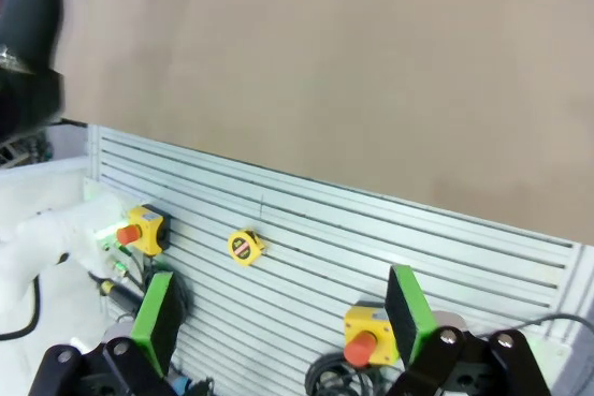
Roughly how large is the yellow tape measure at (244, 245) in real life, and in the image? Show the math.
True size ≈ 5.6 cm
Edges: (233, 233), (255, 258)
Size in pixels = √((255 - 233)² + (258 - 233)²) = 33 px
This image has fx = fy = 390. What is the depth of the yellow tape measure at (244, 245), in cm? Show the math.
Depth = focal length · true size / size in pixels = 390 · 5.6 / 33 = 66.2 cm
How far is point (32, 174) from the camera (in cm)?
168.3
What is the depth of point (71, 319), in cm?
183.2
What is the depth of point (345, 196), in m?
0.560
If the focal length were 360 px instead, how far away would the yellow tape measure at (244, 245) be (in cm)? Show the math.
Depth = focal length · true size / size in pixels = 360 · 5.6 / 33 = 61.1 cm
